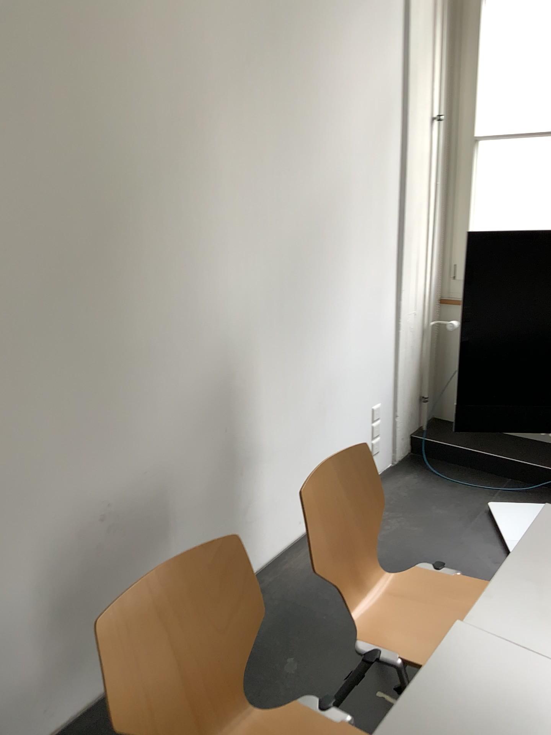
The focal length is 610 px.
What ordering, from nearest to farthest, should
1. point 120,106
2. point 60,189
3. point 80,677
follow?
point 60,189 → point 120,106 → point 80,677

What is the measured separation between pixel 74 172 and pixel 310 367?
1406 mm

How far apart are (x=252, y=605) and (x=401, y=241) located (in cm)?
227

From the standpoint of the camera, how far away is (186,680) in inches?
53.1

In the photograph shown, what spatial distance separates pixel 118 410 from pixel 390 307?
181cm

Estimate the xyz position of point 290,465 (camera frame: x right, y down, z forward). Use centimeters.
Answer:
(7, 48, 275)

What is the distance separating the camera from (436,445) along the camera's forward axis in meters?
3.69

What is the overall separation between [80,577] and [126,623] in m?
0.72

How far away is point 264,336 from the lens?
2457 millimetres

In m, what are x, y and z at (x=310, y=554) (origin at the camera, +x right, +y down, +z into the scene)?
(0.10, 0.54, 1.68)

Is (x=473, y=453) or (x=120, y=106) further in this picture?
(x=473, y=453)

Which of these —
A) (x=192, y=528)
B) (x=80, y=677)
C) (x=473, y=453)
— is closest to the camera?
(x=80, y=677)

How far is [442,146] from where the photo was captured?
136 inches

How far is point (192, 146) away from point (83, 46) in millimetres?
456

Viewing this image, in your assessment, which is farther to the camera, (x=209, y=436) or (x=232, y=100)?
(x=209, y=436)

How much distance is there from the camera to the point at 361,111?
275 centimetres

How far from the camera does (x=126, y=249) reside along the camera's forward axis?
1.84 metres

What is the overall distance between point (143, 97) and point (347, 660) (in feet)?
6.41

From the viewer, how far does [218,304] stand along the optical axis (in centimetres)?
221

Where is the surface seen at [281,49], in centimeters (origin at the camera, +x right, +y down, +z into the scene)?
(3, -115, 226)

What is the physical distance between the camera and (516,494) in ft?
10.3

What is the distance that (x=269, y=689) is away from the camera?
2.00 metres

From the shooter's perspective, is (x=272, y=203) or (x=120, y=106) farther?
(x=272, y=203)
